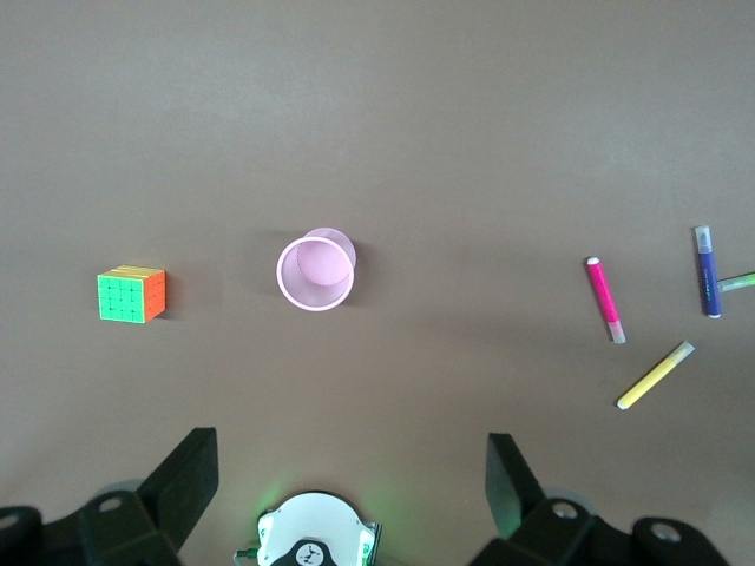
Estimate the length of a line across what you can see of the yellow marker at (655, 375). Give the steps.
Real size ≈ 13.2 cm
Opposite edges: (620, 407), (690, 344)
Size in the image = sqrt((690 - 620)^2 + (407 - 344)^2) = 94 px
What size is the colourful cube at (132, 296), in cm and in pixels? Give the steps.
Real size ≈ 7.6 cm
Opposite edges: (132, 267), (132, 322)
Size in the image = 322 - 267 = 55 px
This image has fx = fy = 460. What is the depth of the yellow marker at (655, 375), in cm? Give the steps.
Distance from the camera = focal length * real size / size in the image = 460 * 13.2 / 94 = 64.6 cm
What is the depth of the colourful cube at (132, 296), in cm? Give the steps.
Distance from the camera = focal length * real size / size in the image = 460 * 7.6 / 55 = 63.6 cm
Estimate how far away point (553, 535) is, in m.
0.096
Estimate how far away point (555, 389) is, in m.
0.673
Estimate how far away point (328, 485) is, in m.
0.729
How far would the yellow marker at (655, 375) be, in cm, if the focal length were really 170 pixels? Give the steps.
Distance from the camera = focal length * real size / size in the image = 170 * 13.2 / 94 = 23.9 cm
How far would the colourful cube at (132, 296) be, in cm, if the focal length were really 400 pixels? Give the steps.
Distance from the camera = focal length * real size / size in the image = 400 * 7.6 / 55 = 55.3 cm
